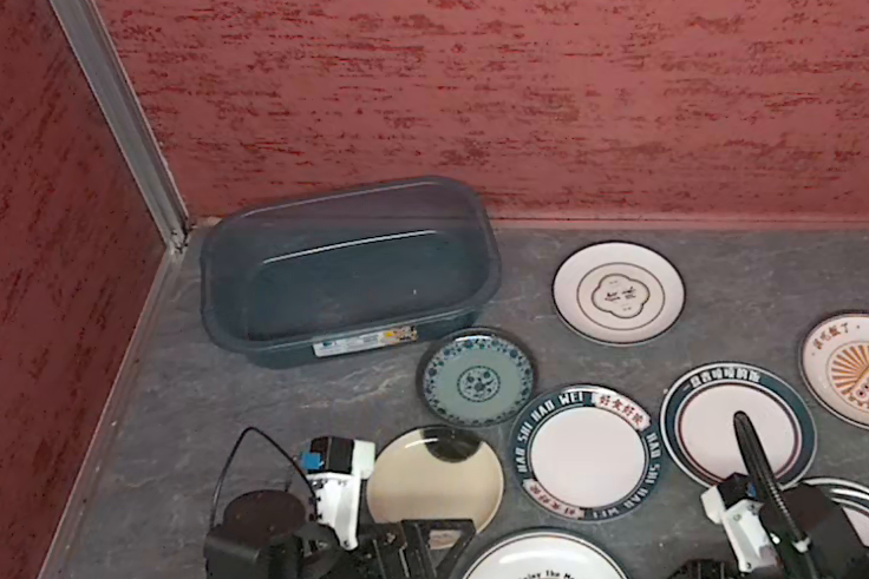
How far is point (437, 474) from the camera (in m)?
0.985
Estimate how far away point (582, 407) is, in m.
1.039
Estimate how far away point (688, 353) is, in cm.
110.5
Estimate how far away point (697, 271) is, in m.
1.194
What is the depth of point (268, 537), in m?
0.595
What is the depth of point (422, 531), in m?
0.691
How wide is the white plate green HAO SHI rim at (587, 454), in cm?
18.4
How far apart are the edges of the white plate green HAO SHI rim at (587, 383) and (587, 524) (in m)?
0.178
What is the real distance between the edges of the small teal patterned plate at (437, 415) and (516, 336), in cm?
14.6
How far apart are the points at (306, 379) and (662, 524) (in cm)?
47.3
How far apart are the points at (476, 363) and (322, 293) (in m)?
0.251
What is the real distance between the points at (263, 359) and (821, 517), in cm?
71.0
